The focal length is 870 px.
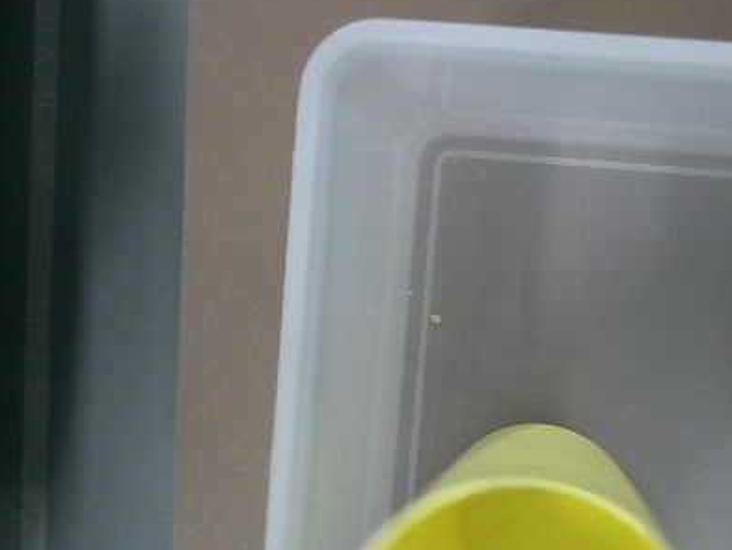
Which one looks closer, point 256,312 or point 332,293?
point 332,293

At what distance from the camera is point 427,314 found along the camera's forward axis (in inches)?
10.55

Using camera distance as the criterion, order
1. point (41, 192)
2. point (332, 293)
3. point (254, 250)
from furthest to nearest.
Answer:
point (41, 192) > point (254, 250) > point (332, 293)

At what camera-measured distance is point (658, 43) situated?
15.6cm

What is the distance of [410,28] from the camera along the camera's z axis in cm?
16.2

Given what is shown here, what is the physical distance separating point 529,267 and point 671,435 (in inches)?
2.58

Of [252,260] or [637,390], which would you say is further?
[252,260]

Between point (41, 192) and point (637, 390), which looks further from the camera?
point (41, 192)

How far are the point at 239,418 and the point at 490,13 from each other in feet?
0.490

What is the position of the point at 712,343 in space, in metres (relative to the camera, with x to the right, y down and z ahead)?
(0.103, 0.021, 0.253)

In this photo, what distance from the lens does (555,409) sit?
26.3cm

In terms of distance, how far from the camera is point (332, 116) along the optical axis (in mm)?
173

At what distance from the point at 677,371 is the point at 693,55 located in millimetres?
126

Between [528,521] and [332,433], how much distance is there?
8.5 centimetres

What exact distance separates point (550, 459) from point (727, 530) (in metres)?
0.077

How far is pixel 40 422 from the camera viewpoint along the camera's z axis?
3.684ft

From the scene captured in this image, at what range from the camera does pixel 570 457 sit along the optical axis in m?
0.226

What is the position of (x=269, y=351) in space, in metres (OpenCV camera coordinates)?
(-0.030, 0.024, 0.280)

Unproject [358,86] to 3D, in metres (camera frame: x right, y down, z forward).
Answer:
(-0.002, -0.040, 0.185)

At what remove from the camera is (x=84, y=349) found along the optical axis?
43.48 inches

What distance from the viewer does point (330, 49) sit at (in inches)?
6.46

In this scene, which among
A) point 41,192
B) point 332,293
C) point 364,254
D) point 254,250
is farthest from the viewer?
point 41,192

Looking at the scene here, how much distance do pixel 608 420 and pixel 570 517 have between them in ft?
0.100
